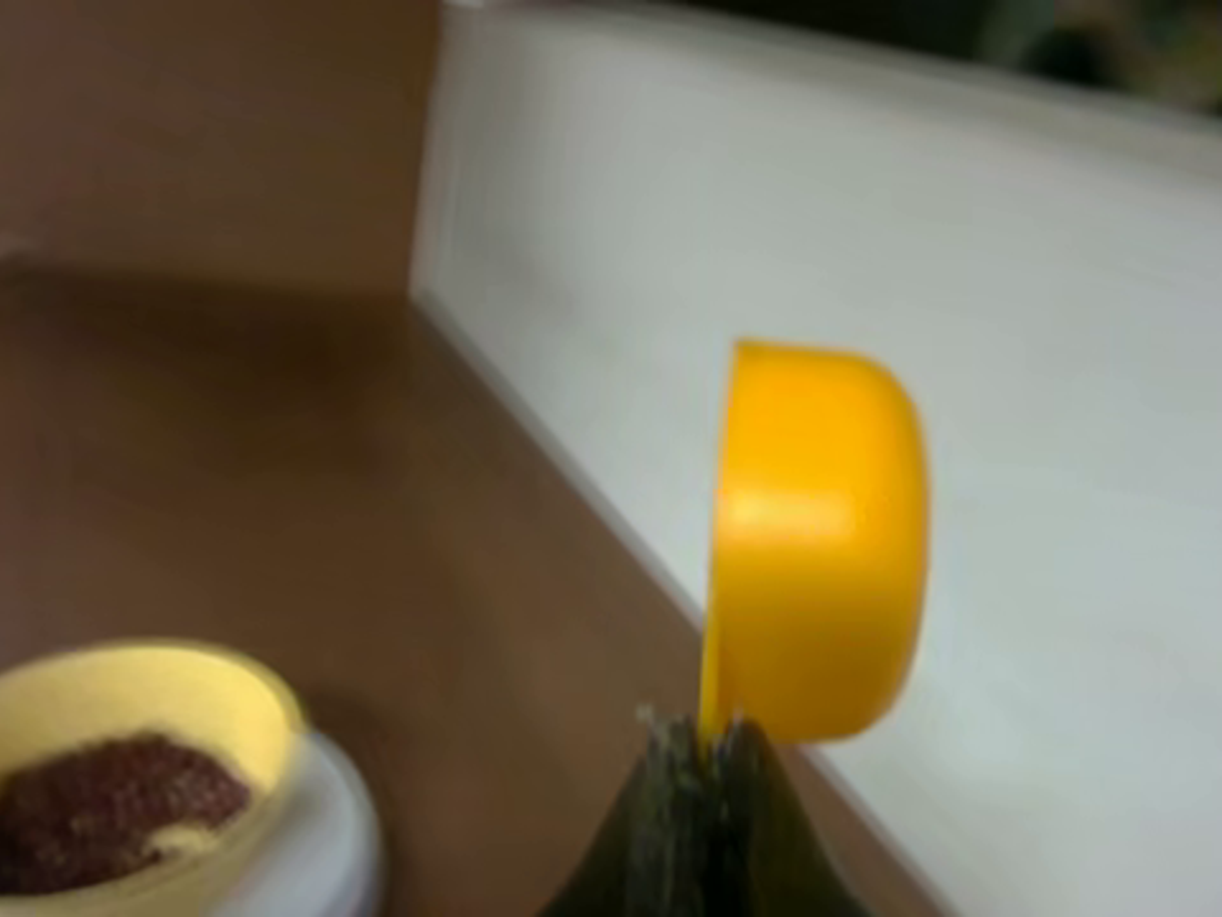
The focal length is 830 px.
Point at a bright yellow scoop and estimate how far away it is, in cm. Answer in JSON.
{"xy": [821, 472], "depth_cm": 11.2}
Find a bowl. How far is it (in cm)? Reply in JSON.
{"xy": [194, 691], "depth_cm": 34.8}
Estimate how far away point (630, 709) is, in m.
0.504
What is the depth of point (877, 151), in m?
0.458
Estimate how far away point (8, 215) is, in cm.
81.6
